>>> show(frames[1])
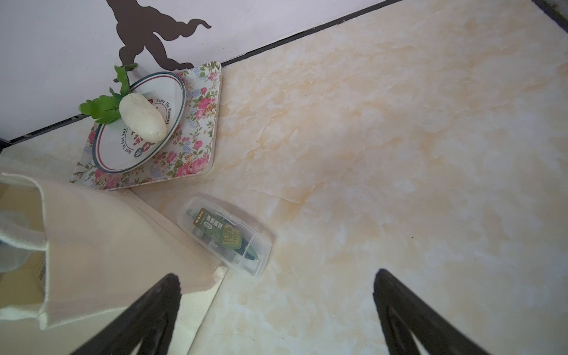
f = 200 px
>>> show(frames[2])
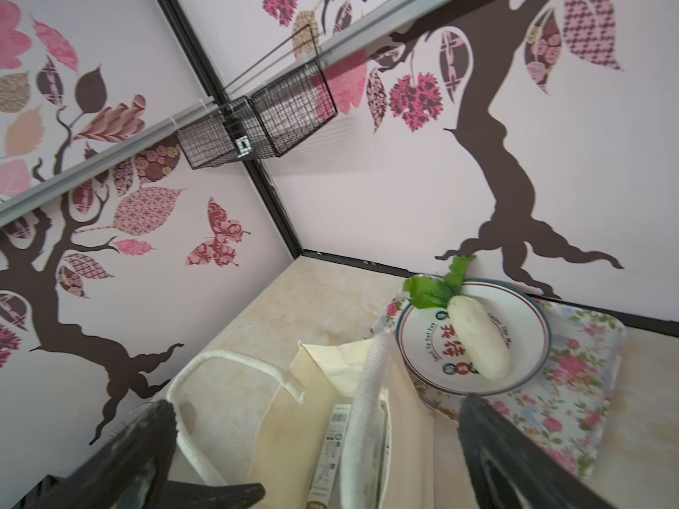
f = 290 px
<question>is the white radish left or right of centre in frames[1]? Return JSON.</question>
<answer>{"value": "left"}</answer>
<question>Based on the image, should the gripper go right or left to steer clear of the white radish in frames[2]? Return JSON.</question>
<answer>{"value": "left"}</answer>
